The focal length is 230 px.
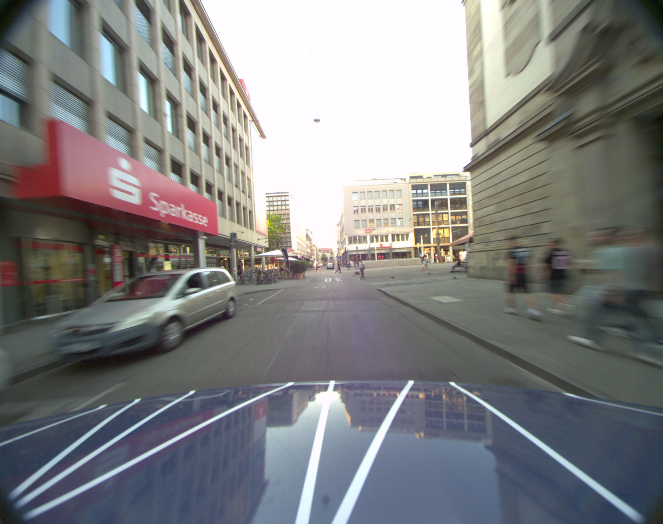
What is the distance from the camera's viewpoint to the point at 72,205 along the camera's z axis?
20.5 ft

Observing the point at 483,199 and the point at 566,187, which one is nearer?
the point at 566,187

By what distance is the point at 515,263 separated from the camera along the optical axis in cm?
489

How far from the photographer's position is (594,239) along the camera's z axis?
5.56m

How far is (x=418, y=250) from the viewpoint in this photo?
189 ft

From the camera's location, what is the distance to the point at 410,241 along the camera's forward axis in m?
53.2

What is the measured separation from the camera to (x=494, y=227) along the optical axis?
460 inches

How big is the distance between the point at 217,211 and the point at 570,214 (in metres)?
18.4

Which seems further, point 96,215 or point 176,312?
point 96,215

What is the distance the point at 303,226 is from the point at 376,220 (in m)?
28.7

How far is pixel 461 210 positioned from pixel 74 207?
60387mm

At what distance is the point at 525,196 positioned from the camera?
9.81 m

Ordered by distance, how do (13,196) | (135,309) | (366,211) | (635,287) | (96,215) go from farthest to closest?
(366,211)
(96,215)
(13,196)
(135,309)
(635,287)

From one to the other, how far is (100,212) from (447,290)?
13084 mm

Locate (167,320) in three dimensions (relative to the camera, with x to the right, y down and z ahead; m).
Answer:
(-3.17, 1.06, 4.47)

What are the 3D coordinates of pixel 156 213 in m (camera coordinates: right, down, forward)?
(-6.99, -2.04, 9.25)

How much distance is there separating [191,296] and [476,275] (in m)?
13.6

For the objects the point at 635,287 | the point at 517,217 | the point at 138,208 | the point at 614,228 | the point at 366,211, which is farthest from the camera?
the point at 366,211

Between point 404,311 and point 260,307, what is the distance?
5552mm

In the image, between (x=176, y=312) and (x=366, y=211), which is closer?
(x=176, y=312)

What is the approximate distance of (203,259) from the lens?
15084 millimetres

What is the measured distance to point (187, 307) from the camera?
5109 mm

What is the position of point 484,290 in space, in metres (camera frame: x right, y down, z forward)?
(6.28, 1.06, 9.66)
